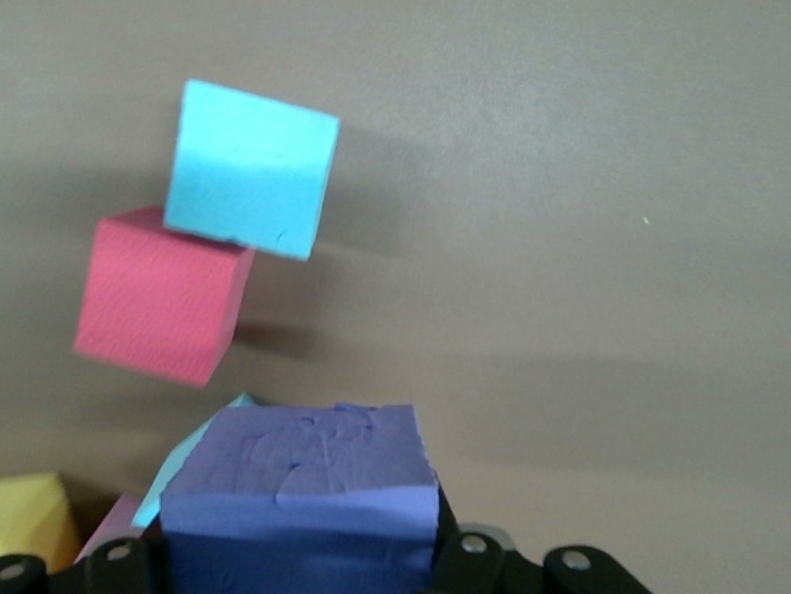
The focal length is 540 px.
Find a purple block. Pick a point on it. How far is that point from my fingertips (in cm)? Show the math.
Where the fingertips would meet: pixel (311, 488), depth ≈ 16.4 cm
Purple block: pixel (302, 512), depth ≈ 11.6 cm
Forward = object depth - fingertip depth = 11.6 - 16.4 = -4.8 cm
Right of the fingertips ≈ 0.1 cm
Down from the fingertips ≈ -1.2 cm
Distance = √(forward² + right² + down²) = √((-4.8)² + 0.1² + (-1.2)²) = 4.9 cm
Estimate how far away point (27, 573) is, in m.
0.10
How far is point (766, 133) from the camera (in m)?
0.26
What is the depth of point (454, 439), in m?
0.30
